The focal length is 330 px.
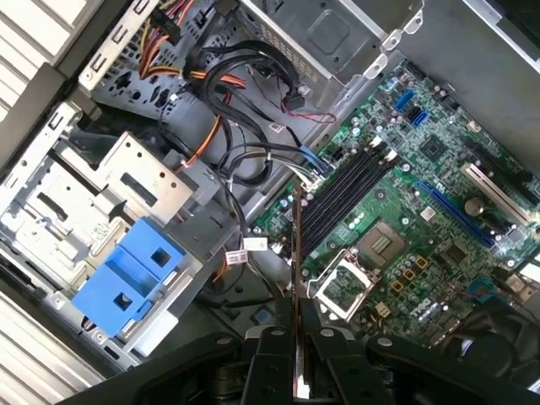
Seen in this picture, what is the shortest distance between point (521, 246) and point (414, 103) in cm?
19.3

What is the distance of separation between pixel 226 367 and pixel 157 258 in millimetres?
136

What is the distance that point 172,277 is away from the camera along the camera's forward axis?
0.228 m

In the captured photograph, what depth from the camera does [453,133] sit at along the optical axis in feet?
1.122

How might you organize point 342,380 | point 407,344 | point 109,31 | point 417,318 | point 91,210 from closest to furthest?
1. point 342,380
2. point 407,344
3. point 109,31
4. point 91,210
5. point 417,318

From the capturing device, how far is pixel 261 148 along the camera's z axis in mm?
372

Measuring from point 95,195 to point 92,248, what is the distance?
38mm

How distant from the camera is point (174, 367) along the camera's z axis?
9.2cm

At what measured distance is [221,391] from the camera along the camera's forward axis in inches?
4.09

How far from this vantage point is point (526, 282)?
336 millimetres

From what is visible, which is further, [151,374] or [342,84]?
[342,84]

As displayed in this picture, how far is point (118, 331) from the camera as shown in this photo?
23.0 centimetres

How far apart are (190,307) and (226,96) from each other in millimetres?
235

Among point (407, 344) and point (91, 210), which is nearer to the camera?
point (407, 344)

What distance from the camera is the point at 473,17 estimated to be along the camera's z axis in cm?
23.0

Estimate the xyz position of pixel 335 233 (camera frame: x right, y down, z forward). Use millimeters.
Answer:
(71, 30, 364)

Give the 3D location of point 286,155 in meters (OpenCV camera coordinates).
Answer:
(0.017, -0.054, 0.357)
